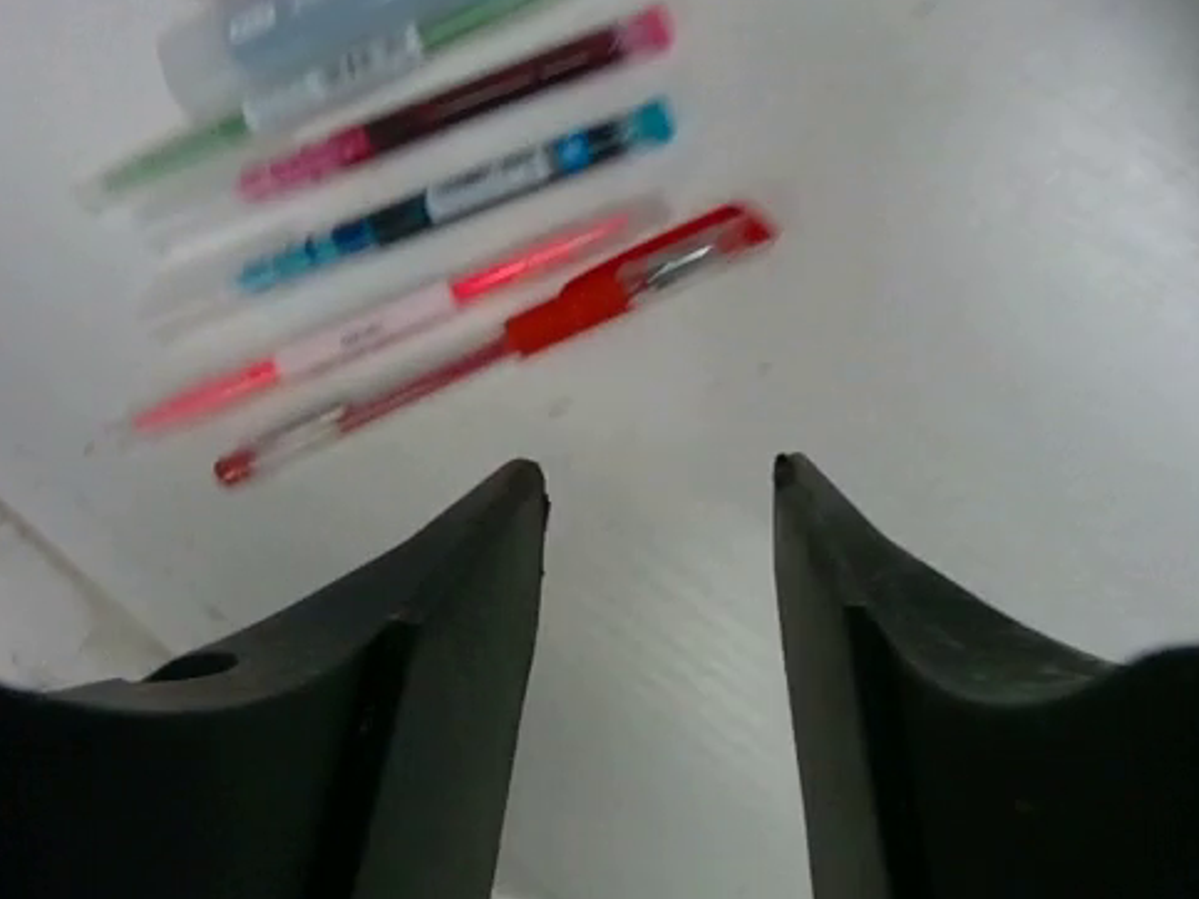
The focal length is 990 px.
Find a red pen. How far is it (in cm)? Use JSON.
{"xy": [728, 232], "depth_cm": 21.7}
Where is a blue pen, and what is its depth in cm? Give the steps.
Position in the image: (520, 175)
Opposite edges: (235, 281), (670, 118)
Apparent size = √((670 − 235)² + (281 − 118)²) = 465 px
Real size ≈ 11.4 cm
Depth = focal length × real size ÷ apparent size = 990 × 11.4 ÷ 465 = 24.3 cm
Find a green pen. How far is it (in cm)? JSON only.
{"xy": [393, 55], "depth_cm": 22.8}
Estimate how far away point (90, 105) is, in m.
0.250
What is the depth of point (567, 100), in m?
0.227
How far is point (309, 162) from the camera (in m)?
0.233
